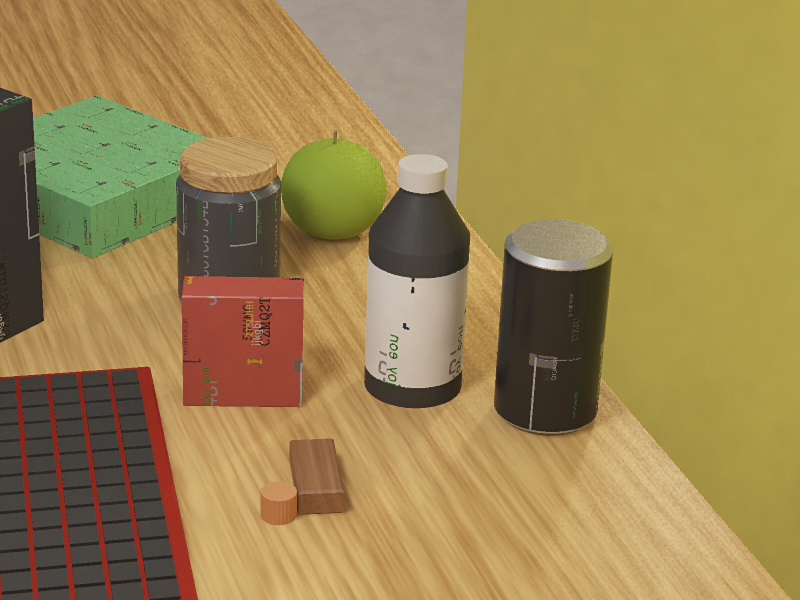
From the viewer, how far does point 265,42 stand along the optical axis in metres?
1.825

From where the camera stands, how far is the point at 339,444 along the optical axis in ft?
3.945

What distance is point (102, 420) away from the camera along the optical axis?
1.185m

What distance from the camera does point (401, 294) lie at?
1208 millimetres

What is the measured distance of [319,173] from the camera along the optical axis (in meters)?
1.415

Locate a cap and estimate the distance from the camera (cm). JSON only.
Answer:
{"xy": [278, 503], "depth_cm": 111.5}

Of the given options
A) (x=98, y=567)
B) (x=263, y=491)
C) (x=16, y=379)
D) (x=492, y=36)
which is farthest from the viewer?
(x=492, y=36)

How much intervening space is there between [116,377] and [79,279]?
6.82 inches

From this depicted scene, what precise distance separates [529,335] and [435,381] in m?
0.081

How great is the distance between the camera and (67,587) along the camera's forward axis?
1036 mm

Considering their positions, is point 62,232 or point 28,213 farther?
point 62,232

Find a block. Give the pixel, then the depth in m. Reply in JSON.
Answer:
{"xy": [316, 476], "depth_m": 1.139}

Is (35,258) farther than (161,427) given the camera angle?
Yes

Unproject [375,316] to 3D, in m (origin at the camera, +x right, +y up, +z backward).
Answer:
(-0.015, -0.010, -1.229)

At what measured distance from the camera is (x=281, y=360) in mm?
1223

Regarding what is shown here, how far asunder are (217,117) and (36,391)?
0.497 metres

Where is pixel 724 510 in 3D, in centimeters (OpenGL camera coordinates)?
(29.5, -19.1, -177.8)

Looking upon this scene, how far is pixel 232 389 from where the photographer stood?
1.231 meters

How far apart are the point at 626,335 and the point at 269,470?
822 mm
